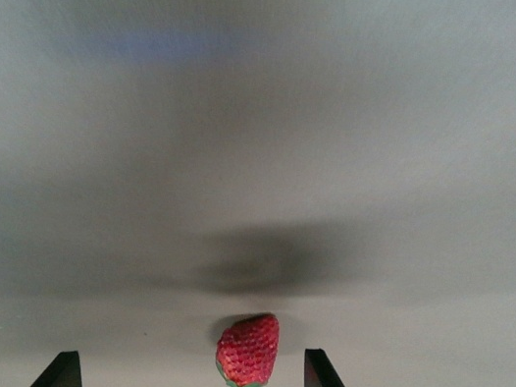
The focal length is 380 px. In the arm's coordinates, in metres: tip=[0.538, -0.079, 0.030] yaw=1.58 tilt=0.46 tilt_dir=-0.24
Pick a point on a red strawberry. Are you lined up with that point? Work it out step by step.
Red strawberry: at (247, 344)
Where the gripper would land: (205, 295)
Gap right in the picture ≈ 0.023 m
Gap up in the picture ≈ -0.015 m
Picture right, in the arm's axes = (cos(yaw), sin(yaw)) = (cos(1.58), sin(1.58)) = (-0.009, 1.000)
Picture up, in the arm's axes = (-sin(yaw), cos(yaw)) = (-1.000, -0.009)
Move = gap right × picture right + gap up × picture up = 0.023 × (-0.009, 1.000) + (-0.015) × (-1.000, -0.009) = (0.015, 0.023) m
Target = tip + move = (0.538, -0.079) + (0.015, 0.023) = (0.553, -0.056) m
Length of the move = √(0.015² + 0.023²) = 0.027 m
Lined up (within 0.02 m)? 0.027 ≥ 0.02, so no
